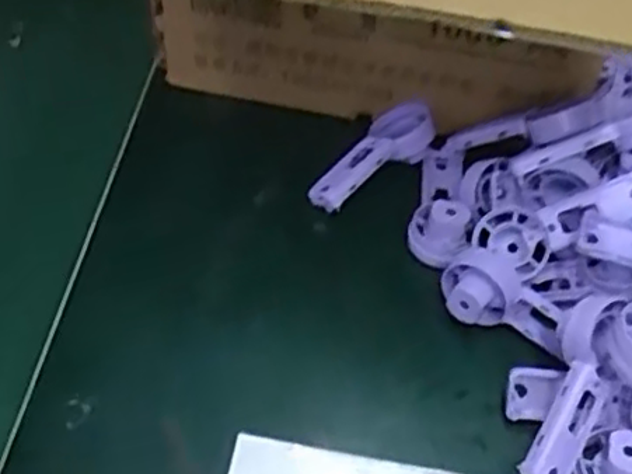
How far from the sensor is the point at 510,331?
439mm

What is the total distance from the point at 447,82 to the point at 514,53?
4.7 cm

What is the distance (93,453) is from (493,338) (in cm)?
20.7

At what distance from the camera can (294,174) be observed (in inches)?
20.49

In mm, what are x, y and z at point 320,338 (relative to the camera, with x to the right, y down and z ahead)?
(2, 54, 451)

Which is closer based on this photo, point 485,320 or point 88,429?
point 88,429

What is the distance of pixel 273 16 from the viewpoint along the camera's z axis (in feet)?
1.707

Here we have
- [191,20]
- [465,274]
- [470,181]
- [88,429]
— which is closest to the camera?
[88,429]

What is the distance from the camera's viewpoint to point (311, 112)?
56.3 cm

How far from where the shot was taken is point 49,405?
0.391 metres

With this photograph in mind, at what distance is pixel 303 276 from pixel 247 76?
158mm

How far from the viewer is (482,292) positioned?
426mm

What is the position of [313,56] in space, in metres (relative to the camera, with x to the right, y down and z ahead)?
(-0.002, -0.115, 0.539)

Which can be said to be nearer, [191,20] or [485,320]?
[485,320]

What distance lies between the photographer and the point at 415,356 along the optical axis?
0.438m

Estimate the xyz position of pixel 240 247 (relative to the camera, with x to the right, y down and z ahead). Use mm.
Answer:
(-44, 6, 489)

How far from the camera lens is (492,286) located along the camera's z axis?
1.392 feet

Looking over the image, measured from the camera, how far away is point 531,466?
1.214 ft

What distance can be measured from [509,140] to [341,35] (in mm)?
123

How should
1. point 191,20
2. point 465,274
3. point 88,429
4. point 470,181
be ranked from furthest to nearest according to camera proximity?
point 191,20, point 470,181, point 465,274, point 88,429

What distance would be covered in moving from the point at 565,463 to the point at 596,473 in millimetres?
15
